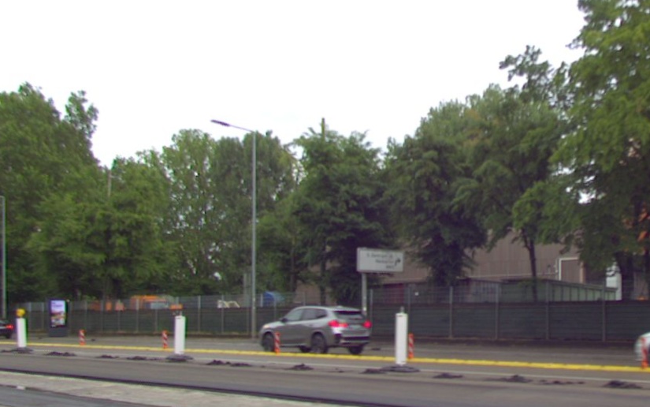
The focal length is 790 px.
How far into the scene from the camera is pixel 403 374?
45.8 ft

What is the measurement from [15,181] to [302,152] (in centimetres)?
3301

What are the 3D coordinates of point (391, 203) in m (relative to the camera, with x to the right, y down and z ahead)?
(3.29, 0.02, 38.69)

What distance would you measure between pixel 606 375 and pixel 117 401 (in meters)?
8.17

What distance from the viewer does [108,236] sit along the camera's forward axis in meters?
58.7

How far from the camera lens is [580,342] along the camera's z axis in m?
28.2

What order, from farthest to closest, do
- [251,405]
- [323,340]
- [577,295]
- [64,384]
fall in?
[577,295] → [323,340] → [64,384] → [251,405]

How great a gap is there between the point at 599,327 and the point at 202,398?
19.3 m

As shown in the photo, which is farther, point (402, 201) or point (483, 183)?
point (402, 201)

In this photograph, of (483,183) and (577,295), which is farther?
(577,295)

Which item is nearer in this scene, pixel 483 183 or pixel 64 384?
pixel 64 384

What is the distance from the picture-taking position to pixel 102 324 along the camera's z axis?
5780 cm

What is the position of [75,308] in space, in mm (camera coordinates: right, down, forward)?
(-18413, 7777, 61806)

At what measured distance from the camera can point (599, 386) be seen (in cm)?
1088

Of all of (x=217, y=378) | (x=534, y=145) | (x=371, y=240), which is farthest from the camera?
(x=371, y=240)

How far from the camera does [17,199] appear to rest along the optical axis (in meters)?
68.8

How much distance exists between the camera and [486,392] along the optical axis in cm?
1098

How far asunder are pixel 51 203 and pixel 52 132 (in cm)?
1436

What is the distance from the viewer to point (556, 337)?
2900cm

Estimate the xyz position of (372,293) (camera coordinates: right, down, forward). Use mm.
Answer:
(2285, 4129, 37289)

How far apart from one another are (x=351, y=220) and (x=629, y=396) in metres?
26.7

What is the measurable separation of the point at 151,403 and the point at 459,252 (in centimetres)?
2349

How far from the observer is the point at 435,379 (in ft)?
42.6
